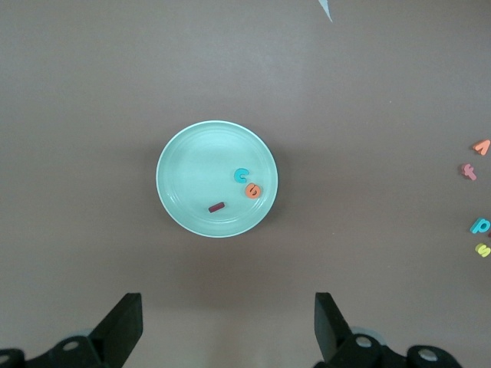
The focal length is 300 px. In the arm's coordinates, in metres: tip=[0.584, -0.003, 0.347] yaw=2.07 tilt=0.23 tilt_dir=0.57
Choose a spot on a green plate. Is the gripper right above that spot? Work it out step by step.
Green plate: pixel (200, 160)
Going straight down, the gripper lands at: (237, 159)
Error right in the picture ≈ -0.062 m
Error up in the picture ≈ 0.000 m
Picture right, in the arm's axes = (cos(yaw), sin(yaw)) = (cos(2.07), sin(2.07)) = (-0.479, 0.878)
Picture up, in the arm's axes = (-sin(yaw), cos(yaw)) = (-0.878, -0.479)
Move = error right × picture right + error up × picture up = -0.062 × (-0.479, 0.878) + 0.000 × (-0.878, -0.479) = (0.030, -0.054) m
Goal = tip + move = (0.584, -0.003) + (0.030, -0.054) = (0.614, -0.057) m
Length of the move = √(0.030² + (-0.054)²) = 0.062 m
Lined up (within 0.02 m)? 0.062 ≥ 0.02, so no
